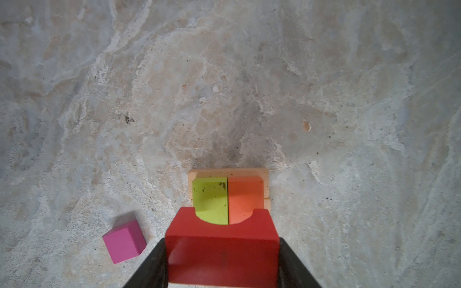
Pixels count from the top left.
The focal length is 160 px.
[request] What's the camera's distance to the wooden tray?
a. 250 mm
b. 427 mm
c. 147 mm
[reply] c
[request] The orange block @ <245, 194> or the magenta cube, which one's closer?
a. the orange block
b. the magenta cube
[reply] a
